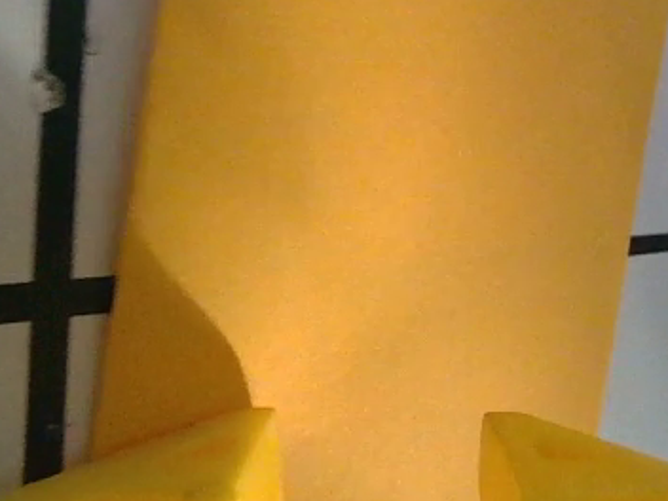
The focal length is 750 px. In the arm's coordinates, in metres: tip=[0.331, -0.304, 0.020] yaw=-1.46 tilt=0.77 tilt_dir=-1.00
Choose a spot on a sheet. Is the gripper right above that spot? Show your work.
Sheet: at (389, 133)
Going straight down, the gripper lands at: (330, 419)
Gap right in the image ≈ 0.010 m
Gap up in the image ≈ 0.038 m
Image right, in the arm's axes = (cos(yaw), sin(yaw)) = (cos(-1.46), sin(-1.46)) = (0.111, -0.994)
Image up, in the arm's axes = (-sin(yaw), cos(yaw)) = (0.994, 0.111)
Move = gap right × image right + gap up × image up = 0.010 × (0.111, -0.994) + 0.038 × (0.994, 0.111) = (0.039, -0.006) m
Target = tip + move = (0.331, -0.304) + (0.039, -0.006) = (0.370, -0.310) m
Length of the move = √(0.039² + (-0.006)²) = 0.039 m
Lined up (within 0.02 m)? 0.039 ≥ 0.02, so no
